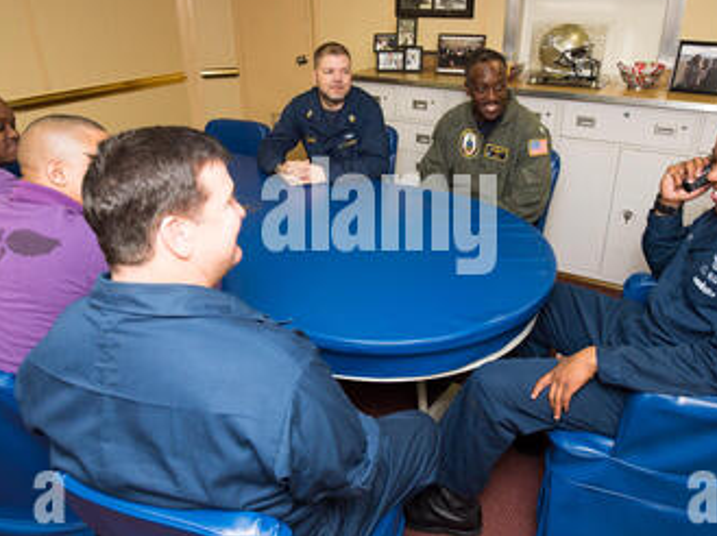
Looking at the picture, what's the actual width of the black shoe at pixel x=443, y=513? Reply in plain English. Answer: The width of the black shoe at pixel x=443, y=513 is 0.10 metres.
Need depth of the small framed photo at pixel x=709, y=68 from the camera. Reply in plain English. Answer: The camera depth at the small framed photo at pixel x=709, y=68 is 2.60 metres.
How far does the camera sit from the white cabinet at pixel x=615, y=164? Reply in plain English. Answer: The distance from the camera to the white cabinet at pixel x=615, y=164 comes out to 2.65 metres.
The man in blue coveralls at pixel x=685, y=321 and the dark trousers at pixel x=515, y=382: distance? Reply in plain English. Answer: The man in blue coveralls at pixel x=685, y=321 and the dark trousers at pixel x=515, y=382 sit about 0.42 metres from each other.
